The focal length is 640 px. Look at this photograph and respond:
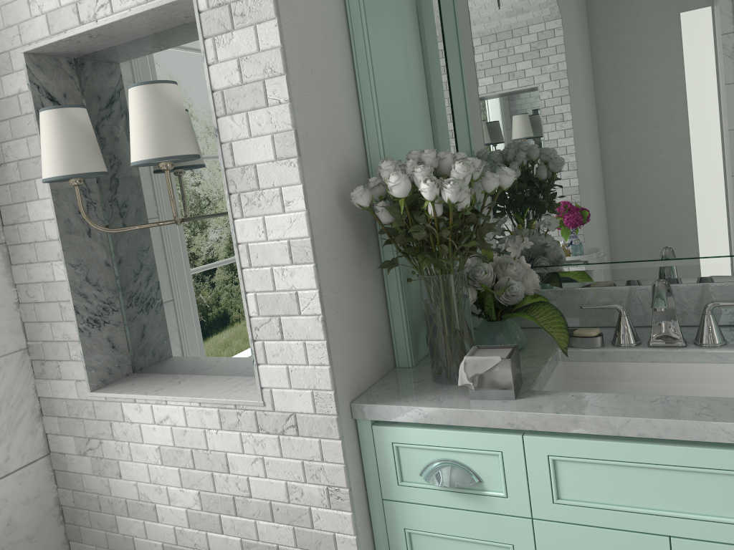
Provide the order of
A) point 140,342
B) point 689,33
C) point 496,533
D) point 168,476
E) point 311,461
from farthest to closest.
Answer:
point 140,342 > point 168,476 > point 689,33 > point 311,461 > point 496,533

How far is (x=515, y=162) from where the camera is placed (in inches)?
83.3

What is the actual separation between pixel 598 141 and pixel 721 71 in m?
0.38

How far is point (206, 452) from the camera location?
6.16ft

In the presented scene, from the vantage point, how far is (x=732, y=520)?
4.33ft

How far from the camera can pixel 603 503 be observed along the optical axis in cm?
145

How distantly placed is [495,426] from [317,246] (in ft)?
2.03

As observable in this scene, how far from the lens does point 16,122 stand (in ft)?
6.62

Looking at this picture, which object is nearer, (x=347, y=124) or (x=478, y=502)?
(x=478, y=502)

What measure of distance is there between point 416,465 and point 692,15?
1.48 metres

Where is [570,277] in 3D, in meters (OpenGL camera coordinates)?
(0.67, -0.10, -2.08)

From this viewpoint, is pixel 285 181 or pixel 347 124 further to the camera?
pixel 347 124

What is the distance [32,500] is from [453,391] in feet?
5.01

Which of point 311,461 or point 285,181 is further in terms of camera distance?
point 311,461

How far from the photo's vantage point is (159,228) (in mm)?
2062

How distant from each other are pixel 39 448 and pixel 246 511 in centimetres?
86

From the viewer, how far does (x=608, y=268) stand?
79.7 inches

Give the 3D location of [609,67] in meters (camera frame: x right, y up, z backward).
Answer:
(0.74, 0.55, -1.94)

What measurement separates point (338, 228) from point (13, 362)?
49.9 inches

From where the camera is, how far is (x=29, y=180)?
6.70 feet

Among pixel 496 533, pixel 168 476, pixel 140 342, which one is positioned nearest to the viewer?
pixel 496 533

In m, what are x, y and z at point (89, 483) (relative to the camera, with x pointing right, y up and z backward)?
(-0.94, -0.80, -2.15)

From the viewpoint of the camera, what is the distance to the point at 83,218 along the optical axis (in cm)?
209
